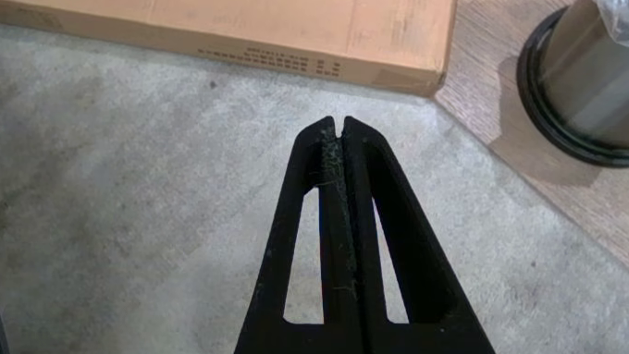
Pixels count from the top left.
Question: Tell me how far it is between the spot at pixel (614, 347) and the spot at pixel (257, 209).
a) 76.8 centimeters
b) 44.9 centimeters
Answer: b) 44.9 centimeters

Question: Is the spot at pixel (43, 295) less than 200 centimeters from the camera?
a) Yes
b) No
Answer: a) Yes

Question: Using depth, how far is the spot at pixel (225, 165) from the spot at pixel (526, 344)?
a) 42.2 centimeters
b) 20.0 centimeters
Answer: a) 42.2 centimeters

Question: I'd like to know the distance between the spot at pixel (351, 47) and the spot at pixel (43, 295).
a) 16.1 centimeters
b) 9.3 centimeters
c) 48.3 centimeters
d) 27.9 centimeters
Answer: c) 48.3 centimeters

Question: At what distance from the camera does the spot at pixel (225, 165) appear?
a) 41.6 centimeters
b) 77.3 centimeters
Answer: b) 77.3 centimeters

Question: Camera-to-spot at pixel (351, 47) range?
a) 51.5 centimeters
b) 107.0 centimeters
c) 35.7 centimeters
d) 74.3 centimeters
Answer: d) 74.3 centimeters

Question: Tell me the distance from the viewpoint to the spot at pixel (614, 347).
a) 260.1 centimeters
b) 136.3 centimeters
c) 71.4 centimeters
d) 496.5 centimeters
Answer: c) 71.4 centimeters

